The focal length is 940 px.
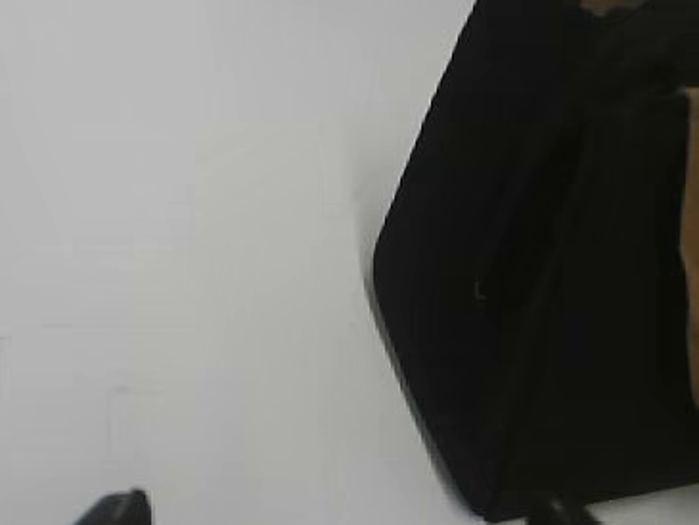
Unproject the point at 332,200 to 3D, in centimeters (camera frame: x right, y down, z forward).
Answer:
(-1.0, -3.5, 53.5)

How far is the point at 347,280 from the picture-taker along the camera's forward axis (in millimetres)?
491

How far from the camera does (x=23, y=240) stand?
1.593 feet

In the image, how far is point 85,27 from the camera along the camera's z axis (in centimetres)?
63.3

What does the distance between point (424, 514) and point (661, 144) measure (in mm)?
192

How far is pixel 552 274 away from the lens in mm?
313

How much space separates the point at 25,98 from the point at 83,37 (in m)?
0.08

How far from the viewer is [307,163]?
0.56m

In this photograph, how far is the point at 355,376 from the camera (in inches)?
17.61

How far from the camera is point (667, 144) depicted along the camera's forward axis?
0.943 ft

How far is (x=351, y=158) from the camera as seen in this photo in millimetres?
564

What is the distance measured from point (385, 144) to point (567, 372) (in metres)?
0.26

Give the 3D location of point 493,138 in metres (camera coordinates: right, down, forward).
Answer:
(0.050, -0.043, 0.335)

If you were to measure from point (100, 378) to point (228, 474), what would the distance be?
79mm

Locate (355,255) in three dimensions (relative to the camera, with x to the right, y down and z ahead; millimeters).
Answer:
(3, -4, 505)

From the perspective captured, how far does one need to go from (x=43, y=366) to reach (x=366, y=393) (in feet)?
0.50

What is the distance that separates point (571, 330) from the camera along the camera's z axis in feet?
1.09

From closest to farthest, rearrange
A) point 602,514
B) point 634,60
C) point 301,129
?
point 634,60 < point 602,514 < point 301,129

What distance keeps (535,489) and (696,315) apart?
0.10 m

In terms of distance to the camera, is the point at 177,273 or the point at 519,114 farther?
the point at 177,273

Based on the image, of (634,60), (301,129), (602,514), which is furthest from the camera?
(301,129)

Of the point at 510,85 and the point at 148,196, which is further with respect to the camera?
the point at 148,196
